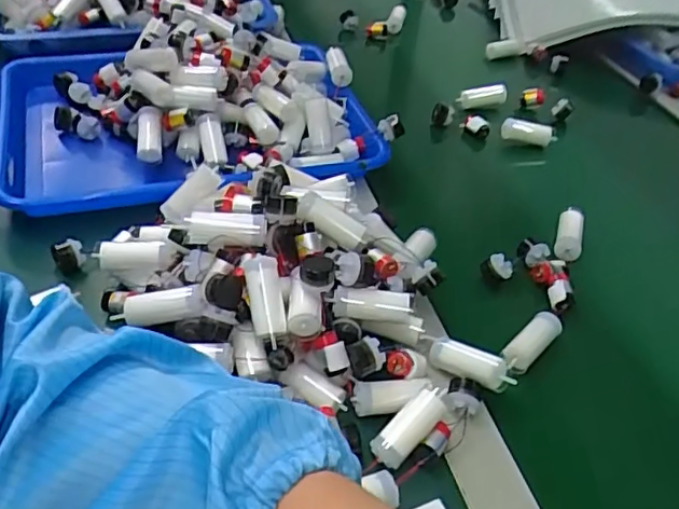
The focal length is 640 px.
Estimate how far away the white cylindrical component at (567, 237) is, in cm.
54.8
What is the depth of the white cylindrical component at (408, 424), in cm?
37.7
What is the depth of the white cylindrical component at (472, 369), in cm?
41.4
